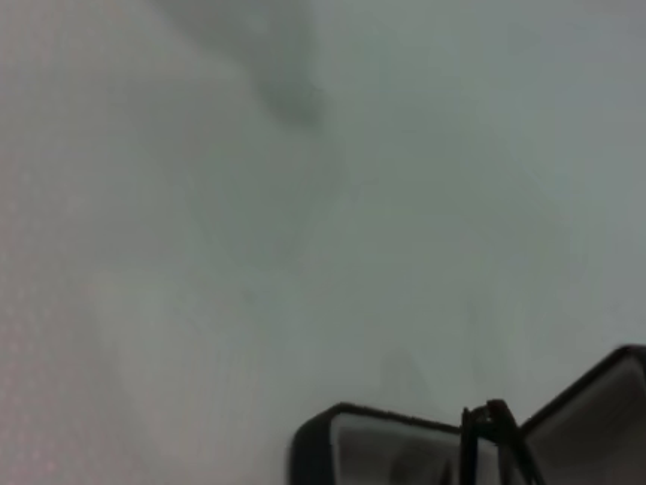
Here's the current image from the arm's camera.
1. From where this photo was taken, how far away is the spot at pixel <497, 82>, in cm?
38.5 centimeters.
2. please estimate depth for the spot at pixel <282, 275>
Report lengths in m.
0.255 meters.
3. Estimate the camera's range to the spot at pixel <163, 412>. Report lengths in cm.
21.3 centimeters.
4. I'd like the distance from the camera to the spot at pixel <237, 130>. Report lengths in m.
0.268 meters.
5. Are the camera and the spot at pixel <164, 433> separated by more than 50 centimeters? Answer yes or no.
No.
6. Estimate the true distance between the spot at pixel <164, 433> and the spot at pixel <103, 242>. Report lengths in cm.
4.8 centimeters.
